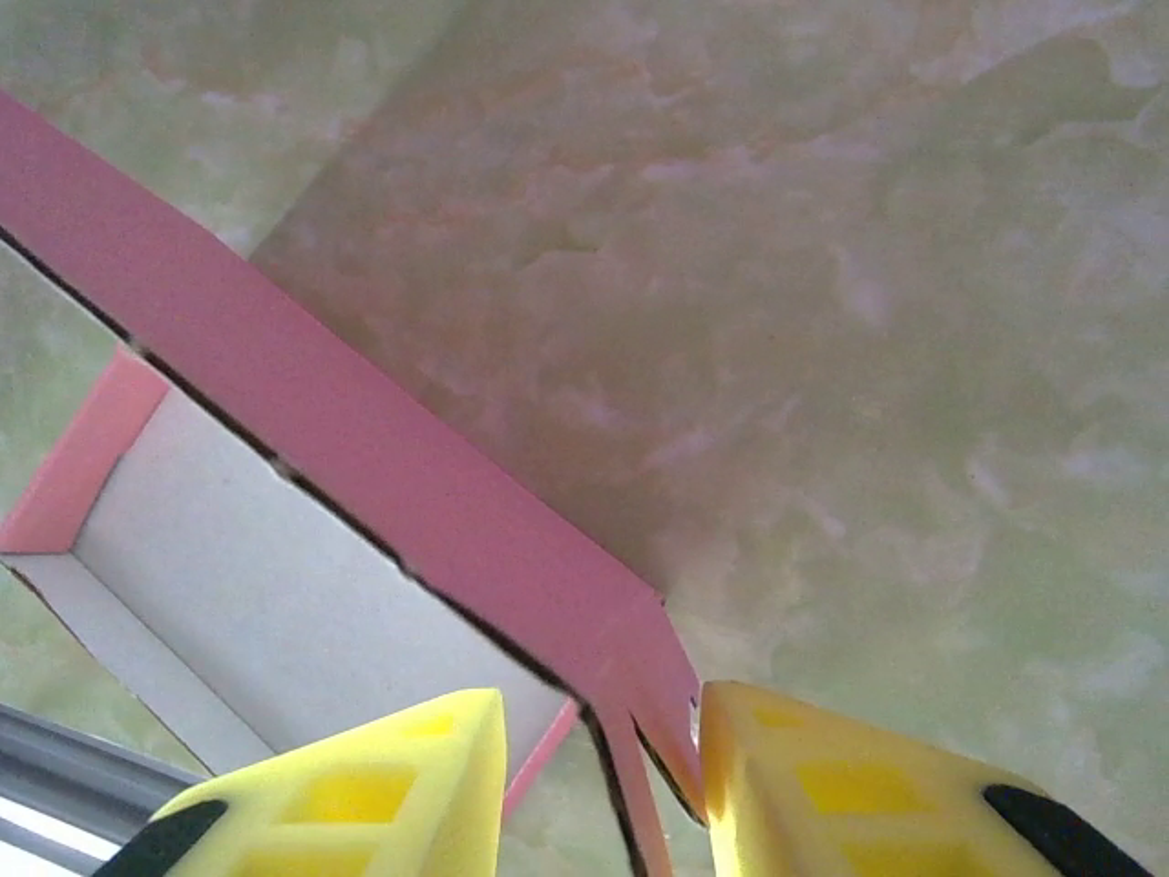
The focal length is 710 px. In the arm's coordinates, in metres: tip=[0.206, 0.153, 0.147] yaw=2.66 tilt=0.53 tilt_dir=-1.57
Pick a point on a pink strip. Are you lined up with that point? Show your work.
Pink strip: pixel (46, 519)
Spot straight below the gripper: (714, 568)
Gap right in the picture: about -0.233 m
Gap up in the picture: about 0.018 m
Picture right, in the arm's axes = (cos(yaw), sin(yaw)) = (cos(2.66), sin(2.66)) = (-0.886, 0.463)
Picture up, in the arm's axes = (-sin(yaw), cos(yaw)) = (-0.463, -0.886)
Move = gap right * picture right + gap up * picture up = -0.233 * (-0.886, 0.463) + 0.018 * (-0.463, -0.886) = (0.198, -0.124) m
Target = tip + move = (0.206, 0.153) + (0.198, -0.124) = (0.404, 0.029) m
Distance to move = sqrt(0.198^2 + (-0.124)^2) = 0.234 m
Lined up (within 0.02 m)? 0.234 >= 0.02, so no
